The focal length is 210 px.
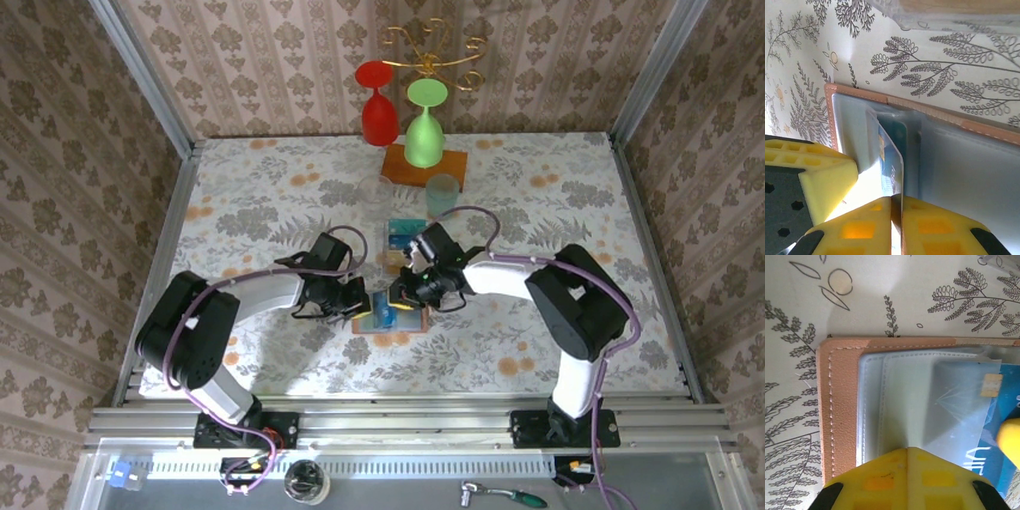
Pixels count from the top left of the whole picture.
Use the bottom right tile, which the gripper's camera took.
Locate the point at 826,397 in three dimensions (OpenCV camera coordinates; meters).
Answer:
(-0.023, 0.005, 0.073)

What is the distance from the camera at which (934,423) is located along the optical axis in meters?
0.097

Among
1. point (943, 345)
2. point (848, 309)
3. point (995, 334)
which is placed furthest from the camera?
point (995, 334)

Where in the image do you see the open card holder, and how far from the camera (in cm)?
(841, 415), 7.7 cm

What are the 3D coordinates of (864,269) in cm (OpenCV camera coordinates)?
(-0.9, -3.5, 6.4)

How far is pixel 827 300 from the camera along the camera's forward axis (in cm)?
6.3

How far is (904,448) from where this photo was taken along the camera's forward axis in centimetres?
9.3

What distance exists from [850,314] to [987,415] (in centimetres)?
7.7

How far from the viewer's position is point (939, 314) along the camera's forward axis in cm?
8.5

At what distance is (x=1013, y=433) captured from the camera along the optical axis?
91 mm

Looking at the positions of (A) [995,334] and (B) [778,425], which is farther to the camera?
(A) [995,334]

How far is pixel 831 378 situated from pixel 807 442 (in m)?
0.027

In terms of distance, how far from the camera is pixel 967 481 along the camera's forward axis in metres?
0.062

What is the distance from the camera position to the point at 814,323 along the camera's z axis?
0.209 ft

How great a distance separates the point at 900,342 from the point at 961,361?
31mm

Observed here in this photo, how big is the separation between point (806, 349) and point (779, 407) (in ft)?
0.068

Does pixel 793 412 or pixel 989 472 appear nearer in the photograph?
pixel 793 412

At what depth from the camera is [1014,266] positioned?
95 mm
